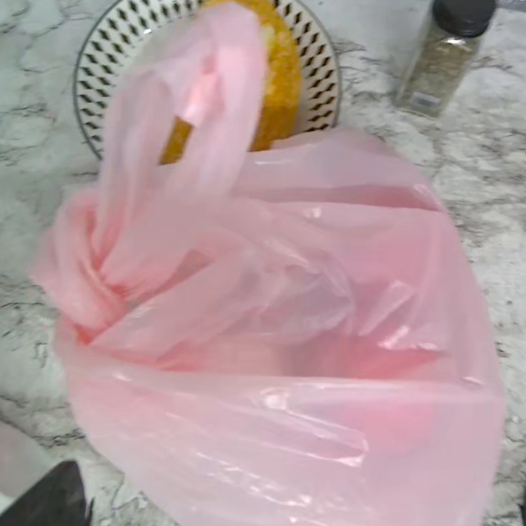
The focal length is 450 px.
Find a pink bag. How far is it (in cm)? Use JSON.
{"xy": [274, 342], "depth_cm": 18.4}
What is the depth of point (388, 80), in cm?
40.0
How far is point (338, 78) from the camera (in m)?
0.351
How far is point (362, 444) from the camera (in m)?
0.196
